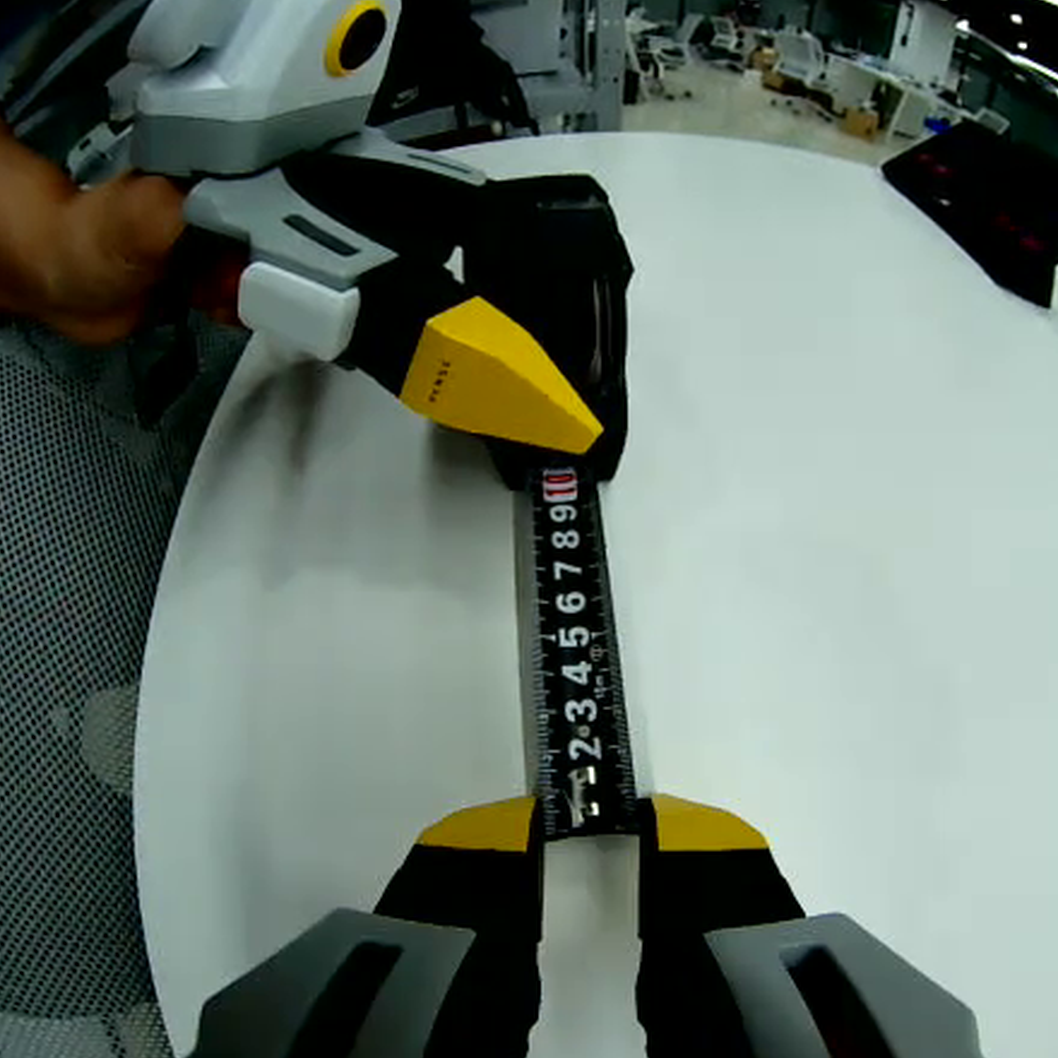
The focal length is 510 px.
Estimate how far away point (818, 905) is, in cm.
10.9
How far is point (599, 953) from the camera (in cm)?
10.6
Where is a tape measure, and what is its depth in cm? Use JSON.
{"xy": [583, 768], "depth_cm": 11.1}
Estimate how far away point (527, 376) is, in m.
0.116
